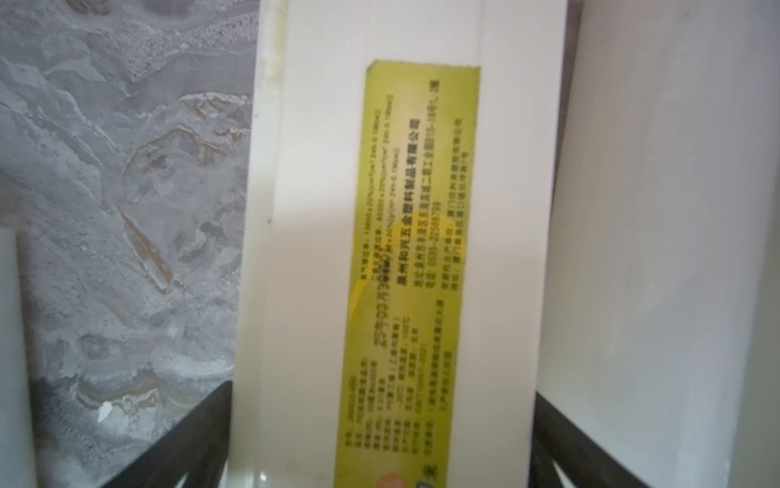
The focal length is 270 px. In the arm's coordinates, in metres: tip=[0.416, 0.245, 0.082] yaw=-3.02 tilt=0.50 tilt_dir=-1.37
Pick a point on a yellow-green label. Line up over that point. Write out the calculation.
Yellow-green label: pixel (421, 99)
Spot straight below the gripper: (375, 396)
Error right in the picture ≈ 0.012 m
Error up in the picture ≈ 0.083 m
Picture right, in the arm's axes = (cos(yaw), sin(yaw)) = (cos(-3.02), sin(-3.02)) = (-0.993, -0.121)
Picture up, in the arm's axes = (-sin(yaw), cos(yaw)) = (0.121, -0.993)
Move = error right * picture right + error up * picture up = 0.012 * (-0.993, -0.121) + 0.083 * (0.121, -0.993) = (-0.002, -0.084) m
Target = tip + move = (0.416, 0.245) + (-0.002, -0.084) = (0.414, 0.161) m
Length of the move = sqrt((-0.002)^2 + (-0.084)^2) = 0.084 m
Lined up already (within 0.02 m)? 0.084 >= 0.02, so no
